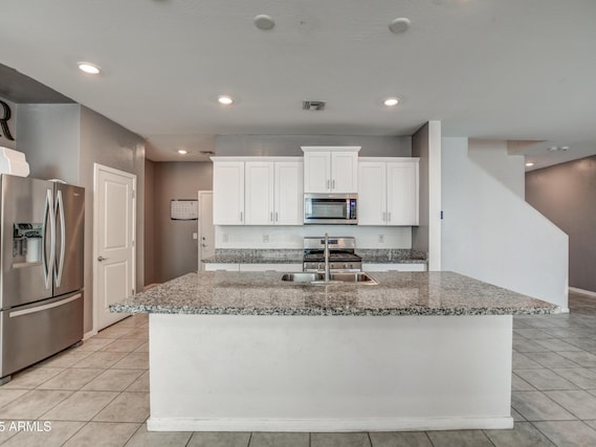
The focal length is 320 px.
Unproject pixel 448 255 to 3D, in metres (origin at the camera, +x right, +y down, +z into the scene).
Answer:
(2.21, 0.47, 4.55)

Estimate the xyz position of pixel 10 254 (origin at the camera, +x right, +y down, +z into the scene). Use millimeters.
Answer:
(-2310, 254, 2666)

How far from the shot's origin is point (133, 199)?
445 centimetres

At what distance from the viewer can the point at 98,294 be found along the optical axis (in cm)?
378

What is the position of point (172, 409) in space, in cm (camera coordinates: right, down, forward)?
(-76, 113, 197)

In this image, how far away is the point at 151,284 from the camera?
6486mm

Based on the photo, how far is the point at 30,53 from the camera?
2428 mm

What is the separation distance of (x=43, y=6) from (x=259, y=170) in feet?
8.57

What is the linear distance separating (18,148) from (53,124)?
1.53 feet

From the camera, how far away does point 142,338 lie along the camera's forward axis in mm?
3608

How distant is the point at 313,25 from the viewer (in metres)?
2.01

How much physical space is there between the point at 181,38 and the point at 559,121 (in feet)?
13.9

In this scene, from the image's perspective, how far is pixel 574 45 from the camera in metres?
2.14

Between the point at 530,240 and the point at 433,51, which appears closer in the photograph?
the point at 433,51

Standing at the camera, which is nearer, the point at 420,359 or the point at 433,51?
the point at 420,359

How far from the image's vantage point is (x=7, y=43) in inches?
89.9

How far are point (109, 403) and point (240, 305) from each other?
150 centimetres

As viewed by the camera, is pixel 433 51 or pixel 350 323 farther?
pixel 433 51

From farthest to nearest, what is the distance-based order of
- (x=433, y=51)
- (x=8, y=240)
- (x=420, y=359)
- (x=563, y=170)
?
(x=563, y=170), (x=8, y=240), (x=433, y=51), (x=420, y=359)

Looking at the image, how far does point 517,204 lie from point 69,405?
558cm

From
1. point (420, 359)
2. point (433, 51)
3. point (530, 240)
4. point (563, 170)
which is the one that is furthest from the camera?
point (563, 170)

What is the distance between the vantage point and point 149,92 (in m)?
3.10

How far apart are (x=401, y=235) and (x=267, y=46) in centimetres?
317
